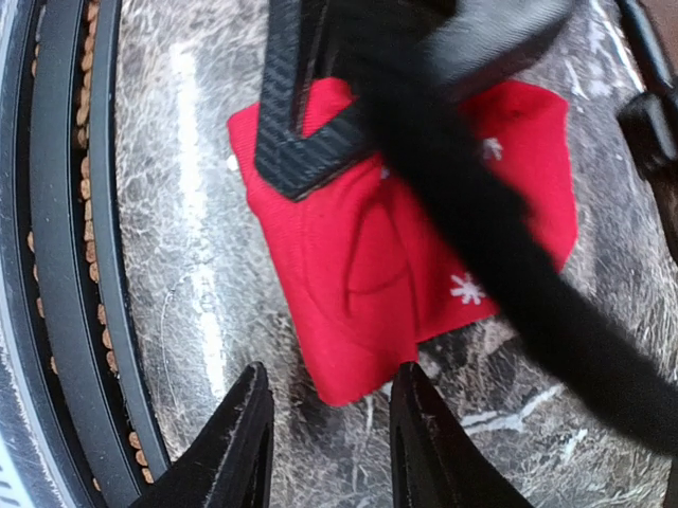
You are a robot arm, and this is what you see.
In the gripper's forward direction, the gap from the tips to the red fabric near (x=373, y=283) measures 2.0cm.
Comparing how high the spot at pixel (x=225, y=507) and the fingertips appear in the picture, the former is lower.
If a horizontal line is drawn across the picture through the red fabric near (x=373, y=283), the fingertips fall below it.
